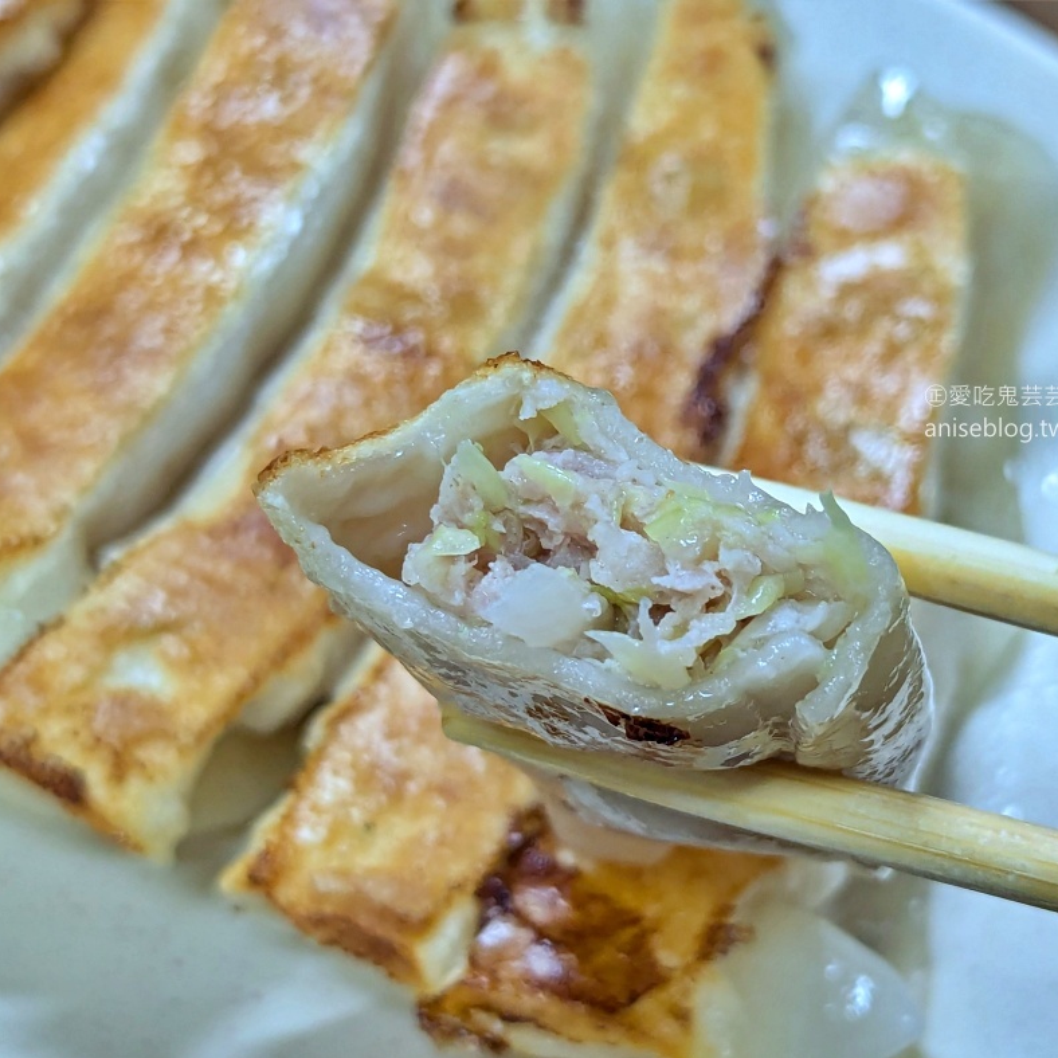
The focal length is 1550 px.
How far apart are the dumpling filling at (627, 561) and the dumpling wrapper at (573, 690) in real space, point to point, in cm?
0.8 cm.
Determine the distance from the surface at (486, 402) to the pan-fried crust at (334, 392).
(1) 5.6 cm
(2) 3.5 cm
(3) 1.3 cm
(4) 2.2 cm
1
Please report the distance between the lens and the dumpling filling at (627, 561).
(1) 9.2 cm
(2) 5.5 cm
1
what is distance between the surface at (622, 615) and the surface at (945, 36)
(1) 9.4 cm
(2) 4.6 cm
1
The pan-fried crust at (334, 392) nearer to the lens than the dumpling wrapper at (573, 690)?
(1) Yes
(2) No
2
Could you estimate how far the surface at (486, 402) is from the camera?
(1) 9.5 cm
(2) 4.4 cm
1
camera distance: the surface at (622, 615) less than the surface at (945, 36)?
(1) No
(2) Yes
2
